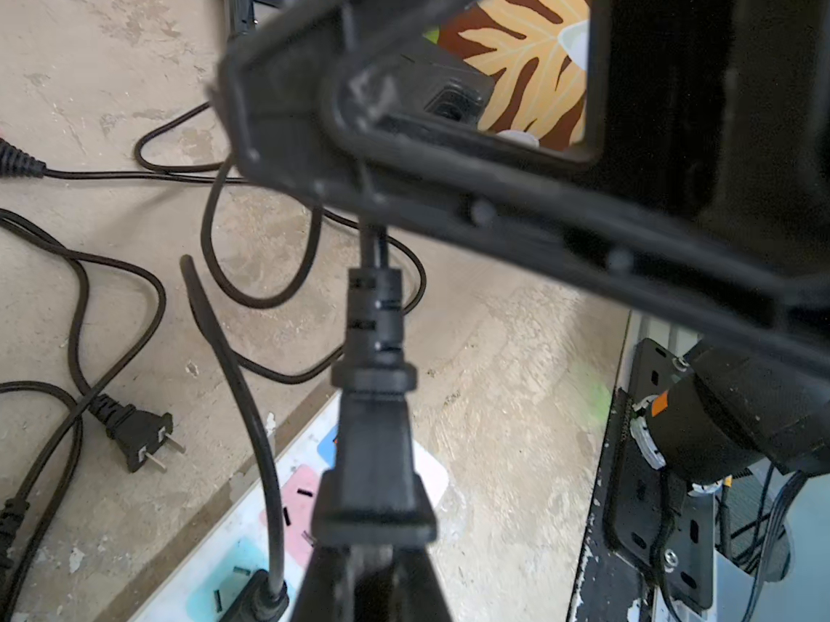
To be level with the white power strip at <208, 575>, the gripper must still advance 6.4 cm.
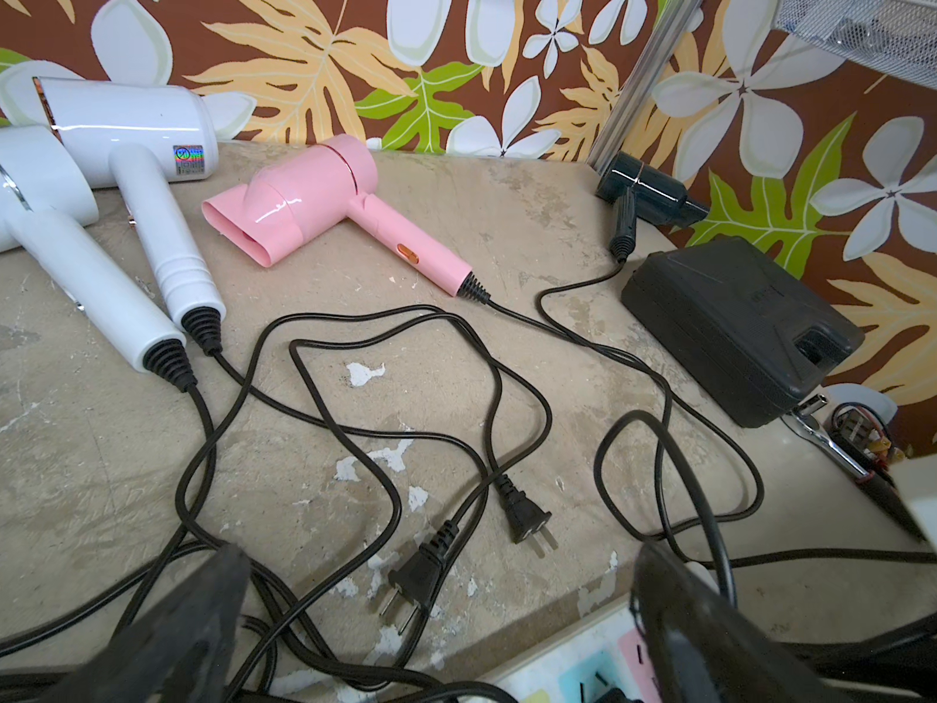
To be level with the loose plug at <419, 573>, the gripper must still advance 7.8 cm.
